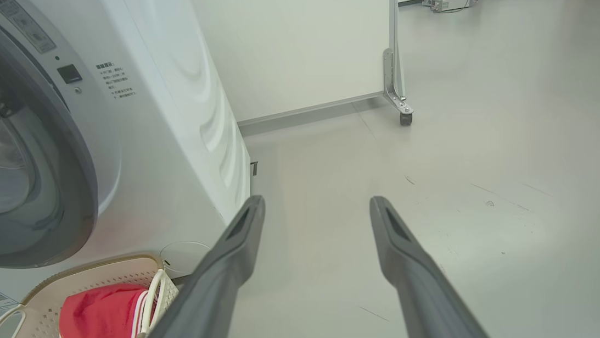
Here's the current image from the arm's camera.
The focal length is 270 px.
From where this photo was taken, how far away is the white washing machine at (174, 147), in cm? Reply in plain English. The estimated depth of the white washing machine at (174, 147) from the camera is 43 cm.
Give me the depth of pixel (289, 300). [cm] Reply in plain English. From the viewpoint of this photo, pixel (289, 300) is 54 cm away.
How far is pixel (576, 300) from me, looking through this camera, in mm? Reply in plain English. From the lens, pixel (576, 300) is about 413 mm away.
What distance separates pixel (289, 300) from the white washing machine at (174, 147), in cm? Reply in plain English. As the crow flies, pixel (289, 300) to the white washing machine at (174, 147) is 37 cm.
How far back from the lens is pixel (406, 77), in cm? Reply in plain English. The distance from the camera to pixel (406, 77) is 138 cm.
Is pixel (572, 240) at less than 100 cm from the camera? yes
